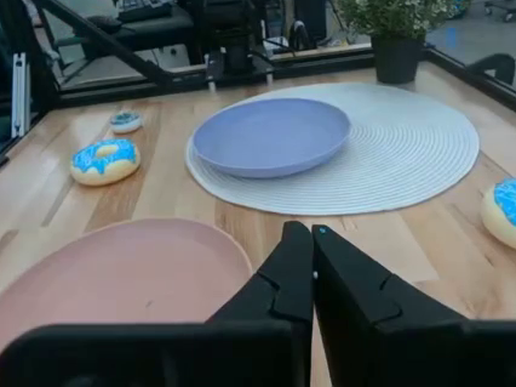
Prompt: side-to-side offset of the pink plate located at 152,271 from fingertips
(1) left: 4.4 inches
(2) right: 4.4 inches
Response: (1)

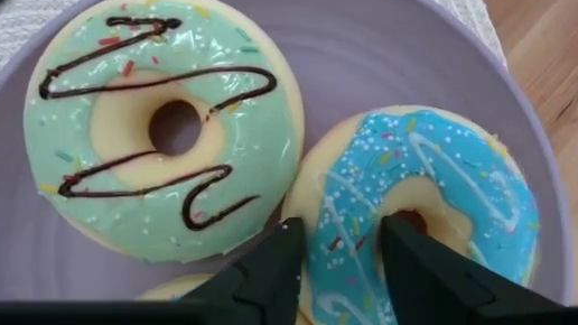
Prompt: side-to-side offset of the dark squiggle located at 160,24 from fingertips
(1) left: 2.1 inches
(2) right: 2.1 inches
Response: (1)

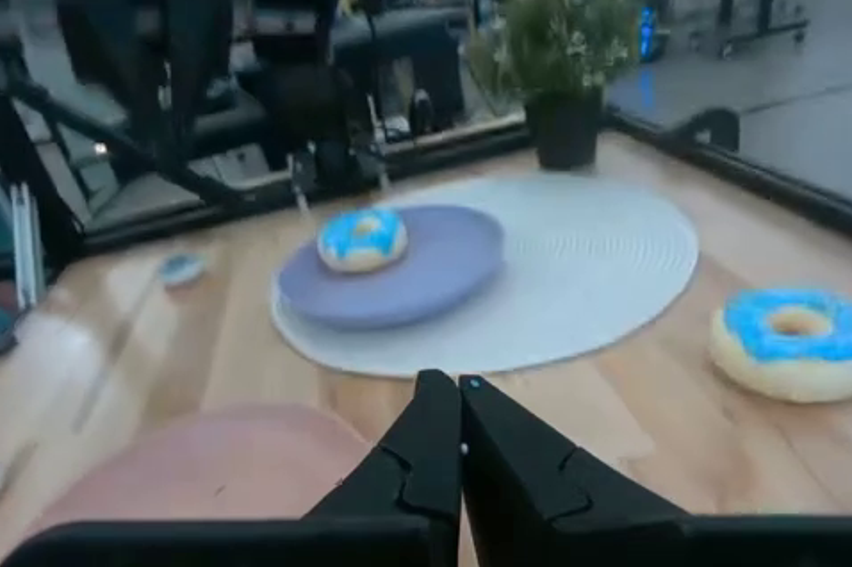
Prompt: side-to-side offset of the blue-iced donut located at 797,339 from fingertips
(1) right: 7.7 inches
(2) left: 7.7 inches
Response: (1)

